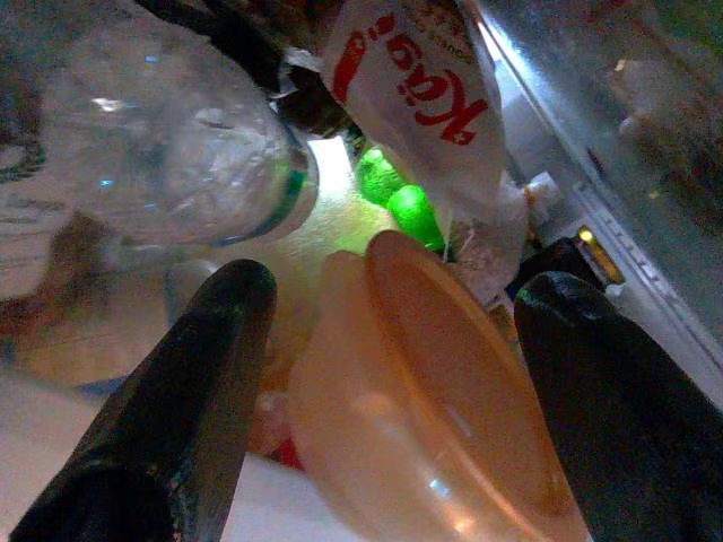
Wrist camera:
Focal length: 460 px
### How far does point column 465, row 201 lie from the point of view of this shot?
13 in

### Checking: how far is point column 491, row 254 from my camera right now?
15 in

### Range to point column 536, row 293?
4 in

### How much farther off is point column 547, row 373 than point column 167, row 363?
1 in

### Which one is deeper in the image, point column 89, row 434 or point column 421, row 444?
Point column 421, row 444

